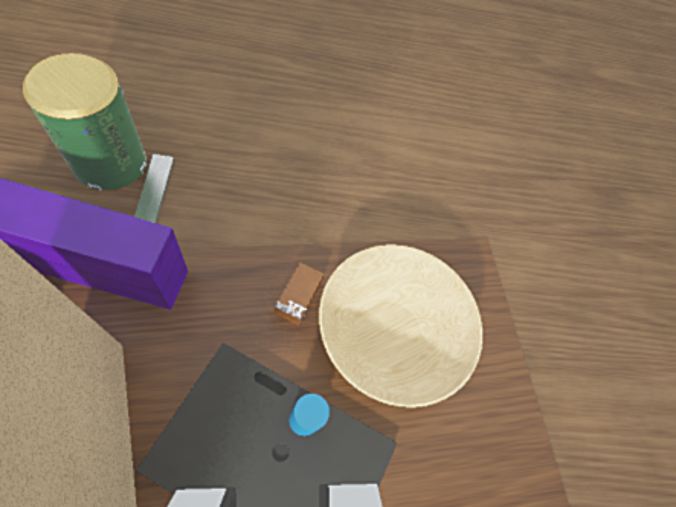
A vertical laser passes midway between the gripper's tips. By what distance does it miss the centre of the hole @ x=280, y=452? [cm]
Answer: 2
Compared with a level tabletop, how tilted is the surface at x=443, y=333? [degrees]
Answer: 43
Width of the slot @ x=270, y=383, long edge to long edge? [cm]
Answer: 1
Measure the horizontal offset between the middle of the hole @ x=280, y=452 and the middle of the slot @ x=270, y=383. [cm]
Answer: 6
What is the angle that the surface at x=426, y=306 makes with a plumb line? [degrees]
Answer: 49
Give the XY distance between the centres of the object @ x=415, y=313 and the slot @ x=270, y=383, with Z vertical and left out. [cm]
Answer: 12
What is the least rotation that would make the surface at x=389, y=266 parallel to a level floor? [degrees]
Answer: 50
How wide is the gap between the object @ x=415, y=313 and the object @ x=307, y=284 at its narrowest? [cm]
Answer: 2
